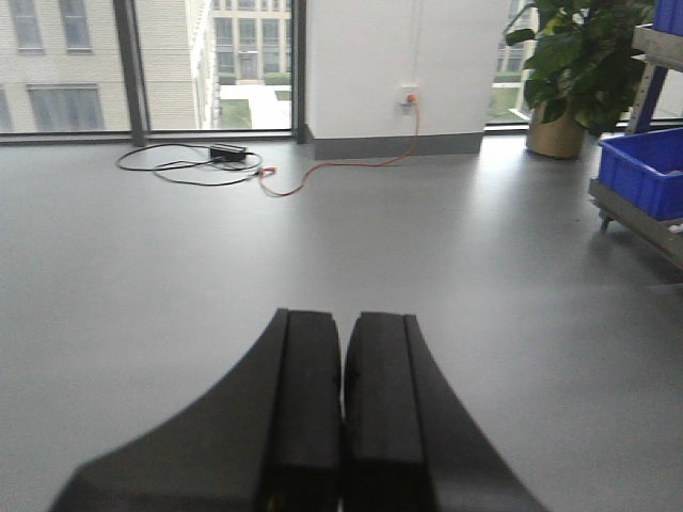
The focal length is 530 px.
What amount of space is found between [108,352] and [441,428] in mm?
1524

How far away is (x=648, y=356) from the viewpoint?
5.037ft

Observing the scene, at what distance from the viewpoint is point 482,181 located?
266.2 centimetres

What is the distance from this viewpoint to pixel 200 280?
1.772 m

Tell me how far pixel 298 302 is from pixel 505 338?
0.631 m

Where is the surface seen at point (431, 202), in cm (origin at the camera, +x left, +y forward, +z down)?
(-46.3, 243.2, -13.9)

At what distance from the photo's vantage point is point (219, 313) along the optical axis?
1619mm

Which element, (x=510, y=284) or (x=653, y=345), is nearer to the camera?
(x=653, y=345)

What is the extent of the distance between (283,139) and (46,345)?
6.134ft

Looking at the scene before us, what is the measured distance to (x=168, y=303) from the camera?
1.651 meters

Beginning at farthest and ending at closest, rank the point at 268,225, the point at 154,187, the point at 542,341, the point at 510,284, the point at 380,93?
the point at 380,93 → the point at 154,187 → the point at 268,225 → the point at 510,284 → the point at 542,341

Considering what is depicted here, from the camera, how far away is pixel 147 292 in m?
1.698

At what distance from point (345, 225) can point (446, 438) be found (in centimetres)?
207.1

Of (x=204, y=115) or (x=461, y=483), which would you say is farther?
(x=204, y=115)

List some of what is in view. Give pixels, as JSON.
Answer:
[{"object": "higher level", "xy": [660, 45]}]

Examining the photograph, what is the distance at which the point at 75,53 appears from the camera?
9.091 feet

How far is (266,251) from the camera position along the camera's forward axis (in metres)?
1.972

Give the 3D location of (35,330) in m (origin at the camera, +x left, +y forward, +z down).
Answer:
(0.843, 1.515, 0.280)
